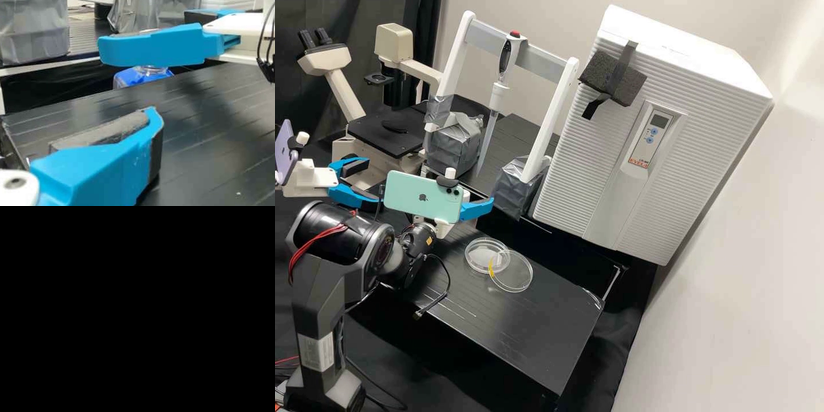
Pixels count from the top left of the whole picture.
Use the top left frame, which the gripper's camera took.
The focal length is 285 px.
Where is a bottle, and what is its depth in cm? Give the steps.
Location: (143, 76)
Endpoints: (113, 81), (168, 68)
Size in the image = √((168 - 113)² + (81 - 68)²) = 57 px
Real size ≈ 7.0 cm
Distance from the camera = focal length × real size / size in the image = 285 × 7.0 / 57 = 35.0 cm
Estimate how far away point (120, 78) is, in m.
0.352
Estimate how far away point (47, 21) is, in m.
0.345
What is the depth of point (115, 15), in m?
0.510
